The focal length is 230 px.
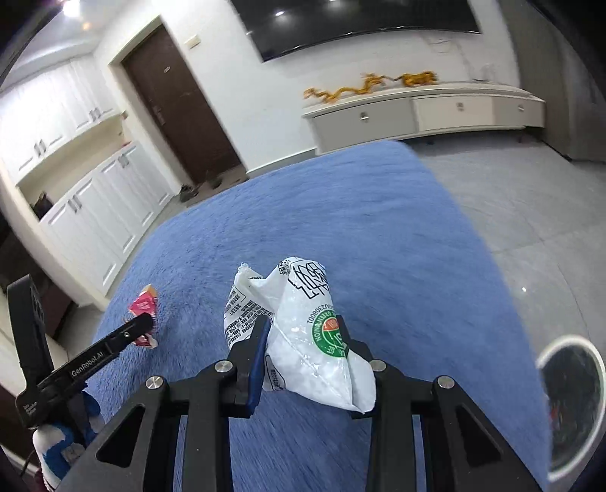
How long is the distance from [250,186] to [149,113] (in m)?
2.532

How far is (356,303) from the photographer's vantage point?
0.167 metres

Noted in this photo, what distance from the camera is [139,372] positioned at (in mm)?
200

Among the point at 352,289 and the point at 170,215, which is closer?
the point at 352,289

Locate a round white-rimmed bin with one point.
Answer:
(568,401)

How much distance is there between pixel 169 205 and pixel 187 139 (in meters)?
0.747

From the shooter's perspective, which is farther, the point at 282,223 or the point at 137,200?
the point at 137,200

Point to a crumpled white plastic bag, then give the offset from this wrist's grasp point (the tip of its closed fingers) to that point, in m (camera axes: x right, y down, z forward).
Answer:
[303,329], offset (0.001, -0.008, -0.031)

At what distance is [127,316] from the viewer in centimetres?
28.8

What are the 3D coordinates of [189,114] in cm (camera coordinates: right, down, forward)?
(-111.4, -152.0, 182.4)

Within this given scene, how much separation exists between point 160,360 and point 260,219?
215 millimetres

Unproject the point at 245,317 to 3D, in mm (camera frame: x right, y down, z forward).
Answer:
(-32, 32, 134)

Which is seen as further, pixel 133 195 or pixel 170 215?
pixel 170 215

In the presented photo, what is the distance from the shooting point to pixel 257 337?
0.327 ft

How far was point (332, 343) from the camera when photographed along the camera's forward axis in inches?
3.60

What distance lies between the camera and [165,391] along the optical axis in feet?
0.213

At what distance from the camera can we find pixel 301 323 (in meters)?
0.101

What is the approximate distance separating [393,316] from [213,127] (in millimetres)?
2454

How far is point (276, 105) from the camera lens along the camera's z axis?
4.243 feet
